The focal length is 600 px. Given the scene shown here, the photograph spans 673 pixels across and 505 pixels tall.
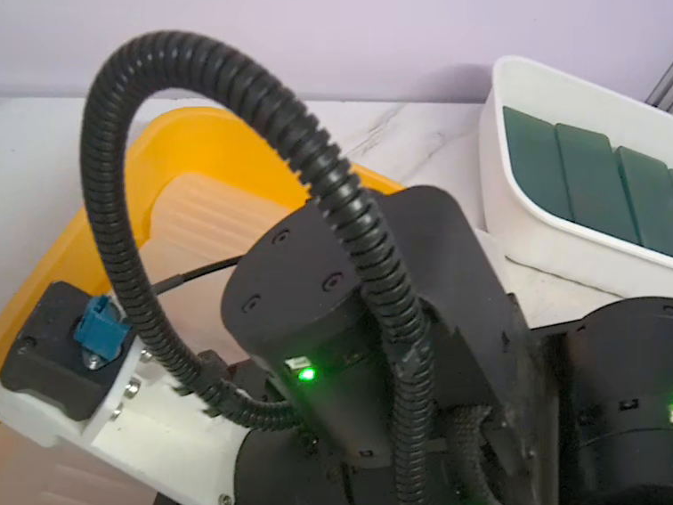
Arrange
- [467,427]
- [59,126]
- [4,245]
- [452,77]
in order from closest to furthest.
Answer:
[467,427] → [4,245] → [59,126] → [452,77]

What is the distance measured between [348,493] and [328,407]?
0.158 ft

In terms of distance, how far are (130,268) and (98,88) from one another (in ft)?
0.13

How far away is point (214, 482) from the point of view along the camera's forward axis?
8.10 inches

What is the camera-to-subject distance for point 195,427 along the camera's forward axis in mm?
207

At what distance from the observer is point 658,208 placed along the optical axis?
0.65m

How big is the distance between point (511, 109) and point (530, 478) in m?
0.58

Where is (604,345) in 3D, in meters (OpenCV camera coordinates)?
(0.081, 0.026, 0.174)

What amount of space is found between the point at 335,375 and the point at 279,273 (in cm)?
2.9

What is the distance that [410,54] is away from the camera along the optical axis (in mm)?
684

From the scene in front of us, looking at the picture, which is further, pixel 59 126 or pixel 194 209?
pixel 59 126

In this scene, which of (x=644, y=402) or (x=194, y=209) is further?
(x=194, y=209)

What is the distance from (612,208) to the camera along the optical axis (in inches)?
24.33

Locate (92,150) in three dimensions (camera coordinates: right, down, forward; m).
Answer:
(-0.051, -0.019, 0.135)

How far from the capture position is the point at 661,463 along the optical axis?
144 millimetres

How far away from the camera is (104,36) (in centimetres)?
55.4

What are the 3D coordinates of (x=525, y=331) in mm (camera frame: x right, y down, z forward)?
(56, 22, 171)

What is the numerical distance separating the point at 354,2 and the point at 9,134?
12.78 inches

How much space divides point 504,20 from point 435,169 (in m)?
0.20

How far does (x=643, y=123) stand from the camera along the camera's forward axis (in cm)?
69.9

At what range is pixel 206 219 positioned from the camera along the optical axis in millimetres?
466

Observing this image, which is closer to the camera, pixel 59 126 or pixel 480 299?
pixel 480 299

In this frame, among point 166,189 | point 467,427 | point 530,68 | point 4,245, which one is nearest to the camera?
point 467,427
